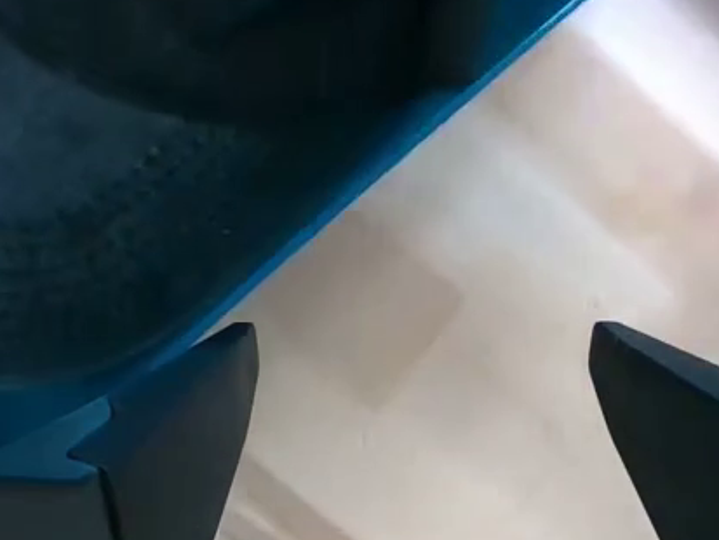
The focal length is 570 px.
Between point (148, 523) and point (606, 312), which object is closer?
point (148, 523)

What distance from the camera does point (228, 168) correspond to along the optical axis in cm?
14.6

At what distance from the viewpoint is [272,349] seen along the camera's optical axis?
0.525 feet

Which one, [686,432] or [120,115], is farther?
[120,115]

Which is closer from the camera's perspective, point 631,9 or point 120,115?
point 120,115

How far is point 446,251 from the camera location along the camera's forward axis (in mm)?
165

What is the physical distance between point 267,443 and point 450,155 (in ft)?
0.32

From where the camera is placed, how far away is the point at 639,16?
17.2 centimetres

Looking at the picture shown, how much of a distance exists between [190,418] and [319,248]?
3.51 inches

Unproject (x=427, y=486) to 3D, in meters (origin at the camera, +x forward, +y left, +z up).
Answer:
(0.163, -0.020, -0.063)

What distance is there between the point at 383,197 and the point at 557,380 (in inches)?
2.97

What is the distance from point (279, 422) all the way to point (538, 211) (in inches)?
3.84

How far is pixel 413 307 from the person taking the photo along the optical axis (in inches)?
6.46

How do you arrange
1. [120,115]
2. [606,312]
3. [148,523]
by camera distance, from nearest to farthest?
[148,523] < [120,115] < [606,312]

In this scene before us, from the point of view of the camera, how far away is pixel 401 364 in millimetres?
163

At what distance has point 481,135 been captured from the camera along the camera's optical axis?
0.17 meters

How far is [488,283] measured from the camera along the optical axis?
0.546 feet

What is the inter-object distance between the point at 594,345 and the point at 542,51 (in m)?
0.10

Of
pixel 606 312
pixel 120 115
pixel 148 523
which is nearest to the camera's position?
pixel 148 523

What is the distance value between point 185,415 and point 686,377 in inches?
2.75

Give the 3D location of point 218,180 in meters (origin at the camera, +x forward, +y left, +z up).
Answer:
(0.146, 0.036, 0.023)

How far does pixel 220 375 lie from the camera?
0.09 m

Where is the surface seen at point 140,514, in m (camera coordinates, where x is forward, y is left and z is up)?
(0.066, 0.025, -0.028)
